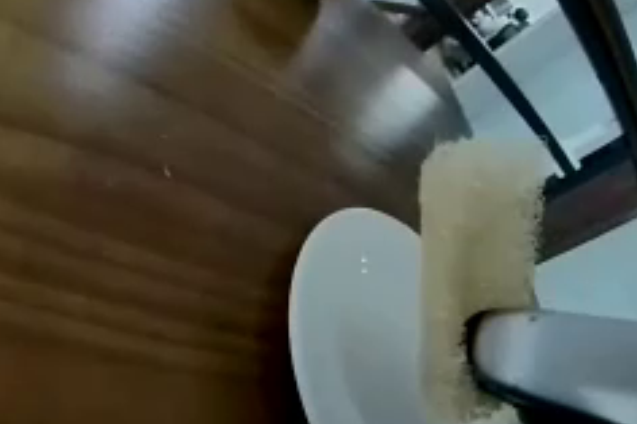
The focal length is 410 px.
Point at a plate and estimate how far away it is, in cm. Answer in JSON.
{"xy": [357, 274], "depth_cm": 19.3}
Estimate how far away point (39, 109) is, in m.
0.112
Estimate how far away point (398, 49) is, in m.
0.446
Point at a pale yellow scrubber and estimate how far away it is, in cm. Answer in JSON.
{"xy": [476, 187], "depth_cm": 11.4}
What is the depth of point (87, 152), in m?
0.120
